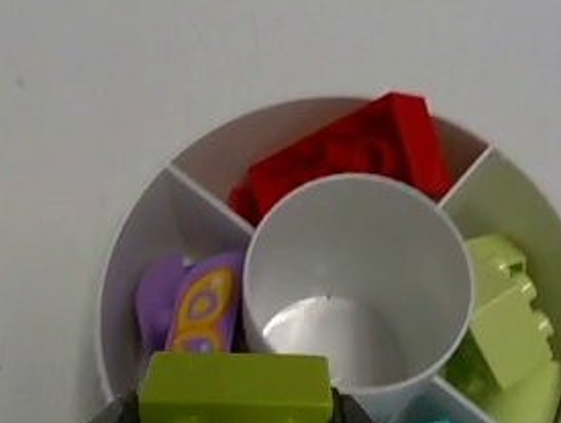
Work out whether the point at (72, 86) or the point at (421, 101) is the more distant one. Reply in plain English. Comparing the point at (421, 101) and the point at (72, 86), the more distant object is the point at (72, 86).
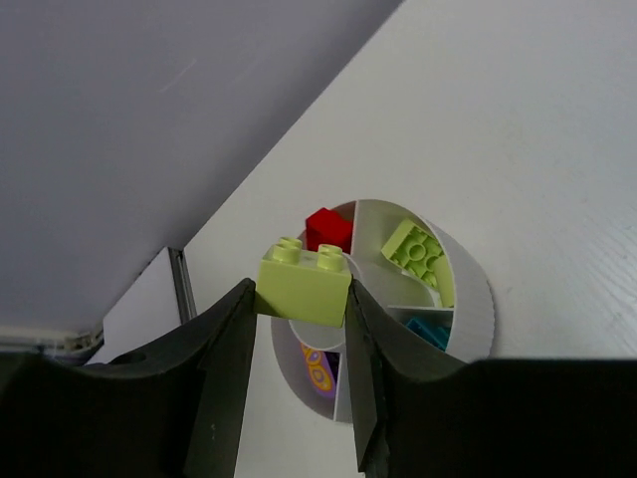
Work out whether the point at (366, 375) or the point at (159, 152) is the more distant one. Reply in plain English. Comparing the point at (159, 152) and the point at (366, 375), the more distant object is the point at (159, 152).
